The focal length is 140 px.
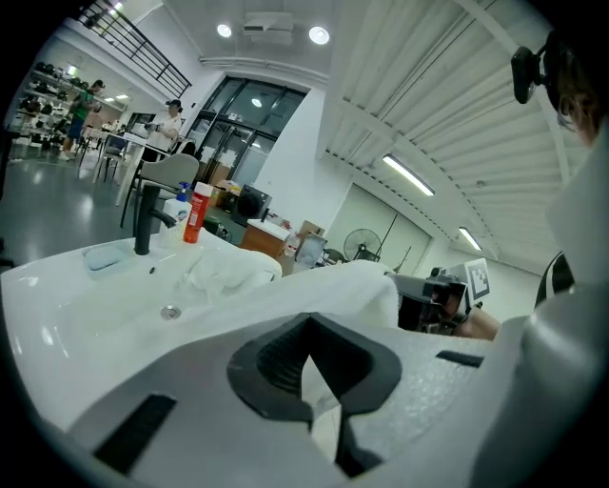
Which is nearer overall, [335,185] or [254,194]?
[254,194]

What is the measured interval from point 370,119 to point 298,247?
2.947m

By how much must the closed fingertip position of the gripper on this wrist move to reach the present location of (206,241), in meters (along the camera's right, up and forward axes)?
(-0.410, 0.054, 0.412)

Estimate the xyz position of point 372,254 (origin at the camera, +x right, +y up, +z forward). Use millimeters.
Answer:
(1666, -302, 3388)

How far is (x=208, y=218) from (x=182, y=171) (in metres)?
0.733

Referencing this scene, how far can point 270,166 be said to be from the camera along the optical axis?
369.8 cm

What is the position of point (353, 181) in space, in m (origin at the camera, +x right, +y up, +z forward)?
(1.356, 1.710, 3.795)

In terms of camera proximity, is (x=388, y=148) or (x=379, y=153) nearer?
(x=388, y=148)

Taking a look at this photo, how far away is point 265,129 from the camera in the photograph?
370.4 cm

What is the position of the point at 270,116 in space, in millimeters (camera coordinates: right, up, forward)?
(-1135, 4079, 3753)

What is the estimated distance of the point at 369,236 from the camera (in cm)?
294.7

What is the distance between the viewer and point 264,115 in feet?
12.266

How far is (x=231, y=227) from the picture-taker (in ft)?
8.692

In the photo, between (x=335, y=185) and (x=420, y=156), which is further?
(x=335, y=185)

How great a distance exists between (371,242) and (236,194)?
346.7 centimetres

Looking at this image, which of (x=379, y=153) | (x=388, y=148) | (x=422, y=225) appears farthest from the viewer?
(x=422, y=225)

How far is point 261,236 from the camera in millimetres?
1386

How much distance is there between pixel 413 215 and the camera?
395.6 cm

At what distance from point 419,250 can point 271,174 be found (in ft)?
17.440

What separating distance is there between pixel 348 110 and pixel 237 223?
301.5cm

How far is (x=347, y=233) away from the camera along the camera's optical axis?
405.4cm

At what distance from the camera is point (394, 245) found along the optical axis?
418.2cm

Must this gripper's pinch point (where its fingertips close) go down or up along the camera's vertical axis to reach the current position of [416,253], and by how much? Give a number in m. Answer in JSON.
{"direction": "down", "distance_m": 0.329}

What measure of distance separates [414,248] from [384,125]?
4.055 meters

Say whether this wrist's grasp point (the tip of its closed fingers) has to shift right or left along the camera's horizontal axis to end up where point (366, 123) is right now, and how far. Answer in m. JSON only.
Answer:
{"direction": "right", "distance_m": 0.909}

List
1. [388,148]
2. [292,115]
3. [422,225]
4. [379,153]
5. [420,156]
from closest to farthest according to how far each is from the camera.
[420,156], [388,148], [379,153], [292,115], [422,225]

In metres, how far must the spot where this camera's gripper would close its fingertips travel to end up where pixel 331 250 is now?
3.683
